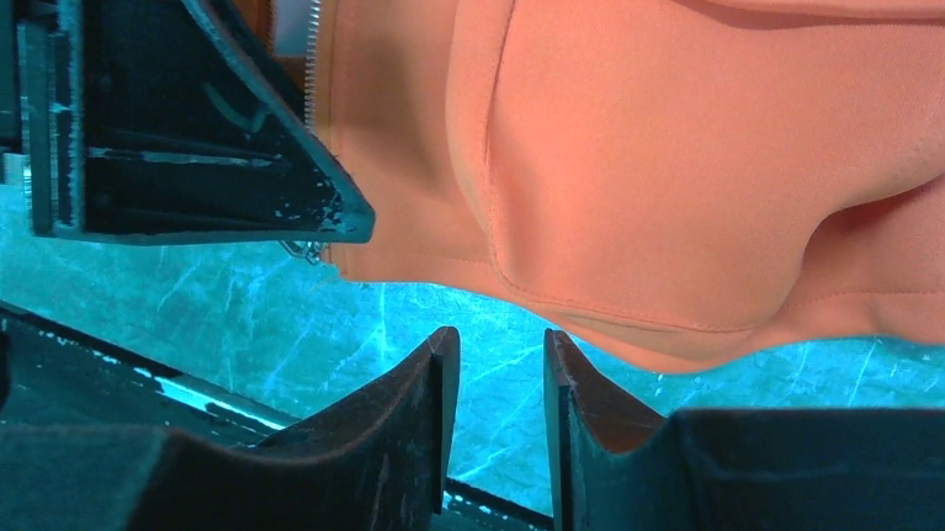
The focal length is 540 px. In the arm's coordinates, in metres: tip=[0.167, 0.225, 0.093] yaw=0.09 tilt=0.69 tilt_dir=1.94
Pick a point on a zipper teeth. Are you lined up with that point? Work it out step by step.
Zipper teeth: at (311, 41)
Spot straight below the gripper: (532, 305)
Offset right in the picture ≈ -0.083 m
Offset up in the picture ≈ 0.092 m
Picture right, in the arm's axes = (cos(yaw), sin(yaw)) = (cos(0.09), sin(0.09)) = (0.996, 0.090)
Picture up, in the arm's axes = (-sin(yaw), cos(yaw)) = (-0.090, 0.996)
Move = offset right × picture right + offset up × picture up = -0.083 × (0.996, 0.090) + 0.092 × (-0.090, 0.996) = (-0.091, 0.084) m
New position = tip + move = (0.167, 0.225) + (-0.091, 0.084) = (0.076, 0.309) m
Length of the move = √((-0.091)² + 0.084²) = 0.124 m
Lined up (within 0.02 m)? 0.124 ≥ 0.02, so no
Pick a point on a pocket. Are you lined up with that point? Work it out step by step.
Pocket: at (684, 115)
Spot straight below the gripper: (532, 305)
Offset right in the picture ≈ 0.048 m
Offset up in the picture ≈ 0.063 m
Picture right, in the arm's axes = (cos(yaw), sin(yaw)) = (cos(0.09), sin(0.09)) = (0.996, 0.090)
Picture up, in the arm's axes = (-sin(yaw), cos(yaw)) = (-0.090, 0.996)
Move = offset right × picture right + offset up × picture up = 0.048 × (0.996, 0.090) + 0.063 × (-0.090, 0.996) = (0.042, 0.067) m
New position = tip + move = (0.167, 0.225) + (0.042, 0.067) = (0.209, 0.292) m
Length of the move = √(0.042² + 0.067²) = 0.079 m
Lined up (within 0.02 m)? 0.079 ≥ 0.02, so no
